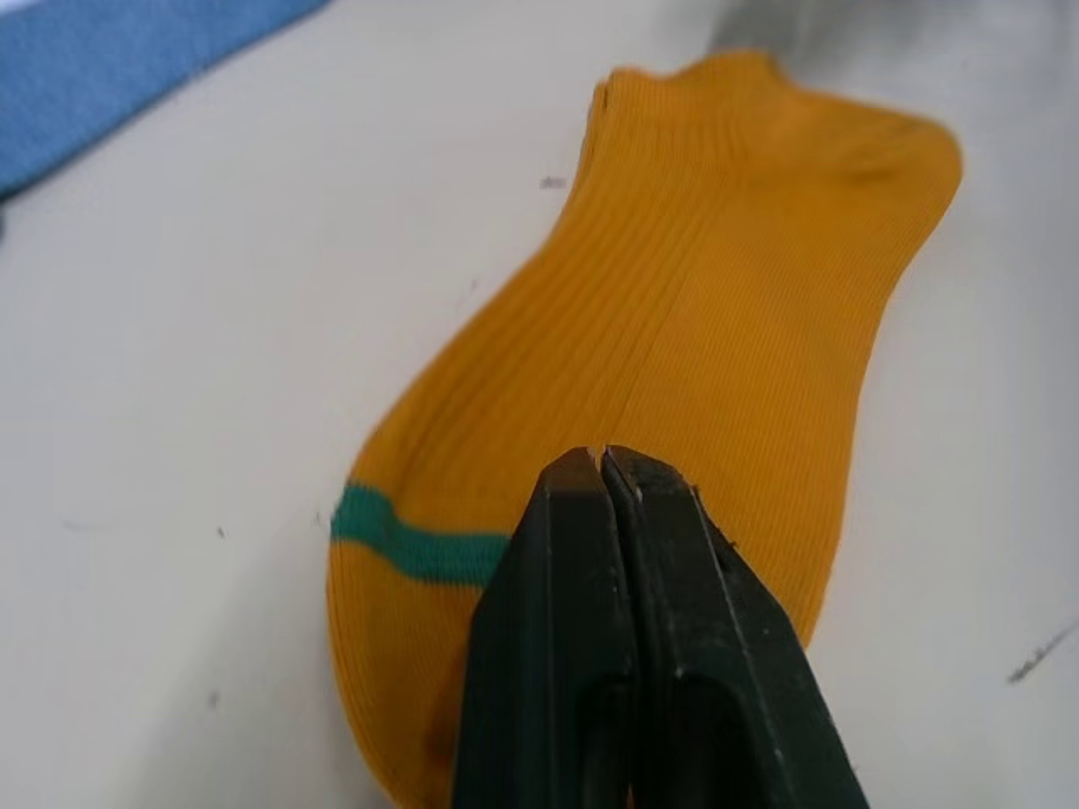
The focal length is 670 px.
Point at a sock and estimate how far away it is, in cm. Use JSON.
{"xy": [692, 319], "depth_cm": 13.6}
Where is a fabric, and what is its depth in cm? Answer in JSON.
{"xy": [85, 63], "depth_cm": 21.0}
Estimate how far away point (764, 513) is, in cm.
11.3
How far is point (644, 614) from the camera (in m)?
0.06
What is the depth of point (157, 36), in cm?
22.1
